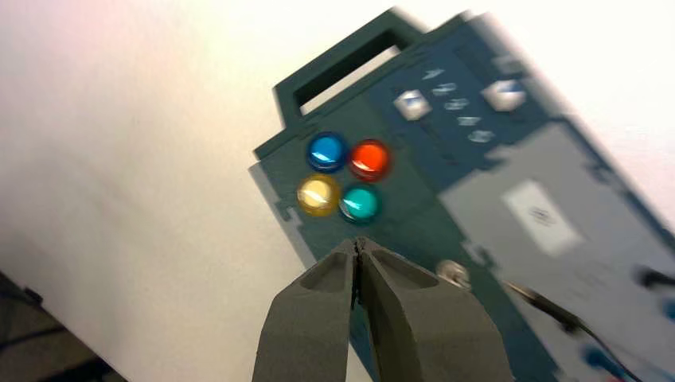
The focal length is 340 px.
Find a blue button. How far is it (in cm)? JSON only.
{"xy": [326, 150], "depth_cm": 25.1}
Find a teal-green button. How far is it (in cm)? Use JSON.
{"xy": [359, 202], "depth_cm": 24.1}
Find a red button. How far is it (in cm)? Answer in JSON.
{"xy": [368, 161], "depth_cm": 24.5}
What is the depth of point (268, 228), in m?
0.350
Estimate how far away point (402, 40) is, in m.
0.267
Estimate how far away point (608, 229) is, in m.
0.222
